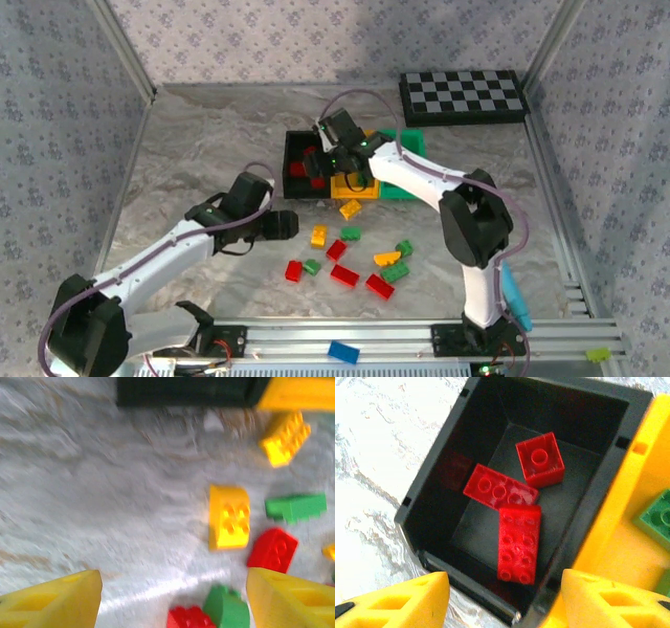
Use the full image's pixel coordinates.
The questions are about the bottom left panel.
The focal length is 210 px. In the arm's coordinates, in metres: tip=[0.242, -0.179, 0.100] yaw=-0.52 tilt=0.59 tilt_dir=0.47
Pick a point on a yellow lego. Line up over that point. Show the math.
Yellow lego: at (229, 517)
Going straight down, the gripper lands at: (138, 547)
Error right in the picture ~ 0.077 m
Error up in the picture ~ 0.025 m
Picture right, in the arm's axes = (cos(yaw), sin(yaw)) = (cos(-0.52), sin(-0.52)) = (0.868, -0.497)
Picture up, in the arm's axes = (-sin(yaw), cos(yaw)) = (0.497, 0.868)
Move = error right * picture right + error up * picture up = 0.077 * (0.868, -0.497) + 0.025 * (0.497, 0.868) = (0.079, -0.017) m
New position = tip + move = (0.242, -0.179) + (0.079, -0.017) = (0.321, -0.196) m
Length of the move = sqrt(0.079**2 + (-0.017)**2) = 0.081 m
Lined up to begin with (within 0.02 m)? 0.081 >= 0.02, so no
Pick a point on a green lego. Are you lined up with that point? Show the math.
Green lego: at (226, 608)
Going straight down, the gripper lands at: (138, 547)
Error right in the picture ~ 0.071 m
Error up in the picture ~ -0.052 m
Picture right, in the arm's axes = (cos(yaw), sin(yaw)) = (cos(-0.52), sin(-0.52)) = (0.868, -0.497)
Picture up, in the arm's axes = (-sin(yaw), cos(yaw)) = (0.497, 0.868)
Move = error right * picture right + error up * picture up = 0.071 * (0.868, -0.497) + (-0.052) * (0.497, 0.868) = (0.036, -0.080) m
New position = tip + move = (0.242, -0.179) + (0.036, -0.080) = (0.278, -0.259) m
Length of the move = sqrt(0.036**2 + (-0.080)**2) = 0.088 m
Lined up (within 0.02 m)? 0.088 >= 0.02, so no
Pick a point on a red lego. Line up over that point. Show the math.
Red lego: at (189, 618)
Going straight down, the gripper lands at: (138, 547)
Error right in the picture ~ 0.039 m
Error up in the picture ~ -0.057 m
Picture right, in the arm's axes = (cos(yaw), sin(yaw)) = (cos(-0.52), sin(-0.52)) = (0.868, -0.497)
Picture up, in the arm's axes = (-sin(yaw), cos(yaw)) = (0.497, 0.868)
Move = error right * picture right + error up * picture up = 0.039 * (0.868, -0.497) + (-0.057) * (0.497, 0.868) = (0.006, -0.069) m
New position = tip + move = (0.242, -0.179) + (0.006, -0.069) = (0.248, -0.248) m
Length of the move = sqrt(0.006**2 + (-0.069)**2) = 0.069 m
Lined up to begin with (within 0.02 m)? 0.069 >= 0.02, so no
